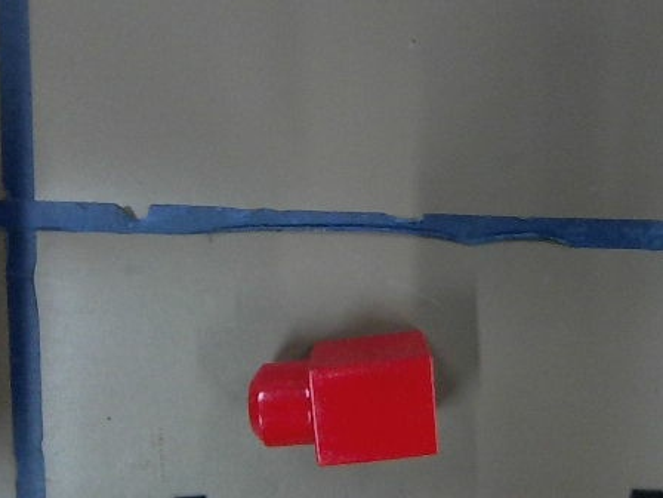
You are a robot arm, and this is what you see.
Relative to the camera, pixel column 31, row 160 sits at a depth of 225mm.
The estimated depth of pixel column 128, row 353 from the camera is 235mm.
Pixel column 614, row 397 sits 235mm from the camera.
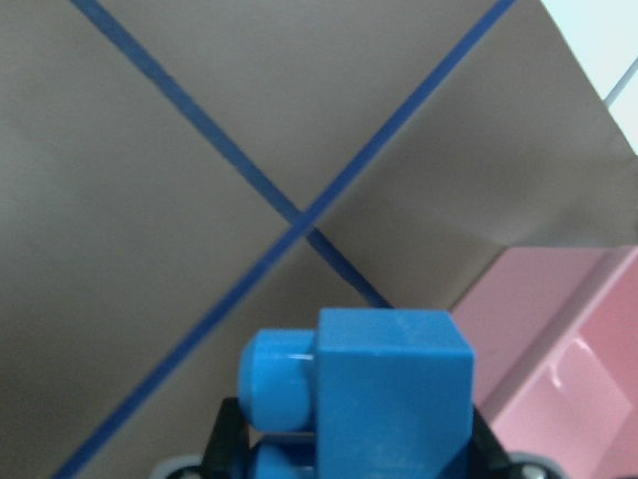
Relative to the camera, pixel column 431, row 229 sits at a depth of 351mm.
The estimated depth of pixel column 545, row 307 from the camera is 310mm.
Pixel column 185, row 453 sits 301mm from the camera.
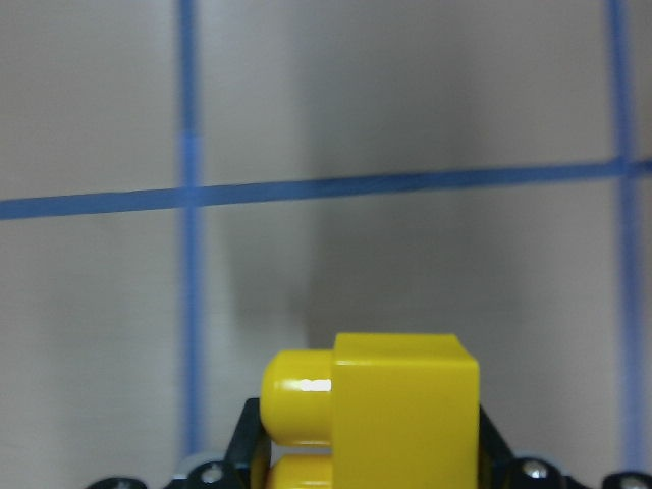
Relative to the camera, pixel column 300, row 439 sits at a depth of 133mm.
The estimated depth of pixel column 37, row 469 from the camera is 226mm.
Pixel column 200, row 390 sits 234mm from the camera.
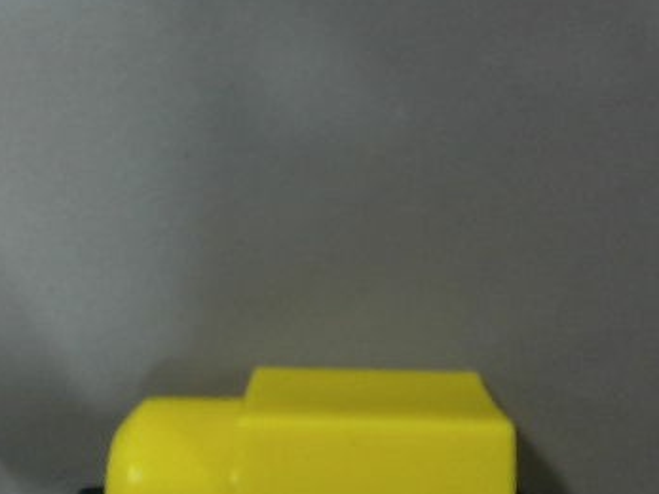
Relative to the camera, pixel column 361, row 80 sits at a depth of 148mm.
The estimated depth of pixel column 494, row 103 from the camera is 148mm.
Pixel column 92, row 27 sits 147mm from the camera.
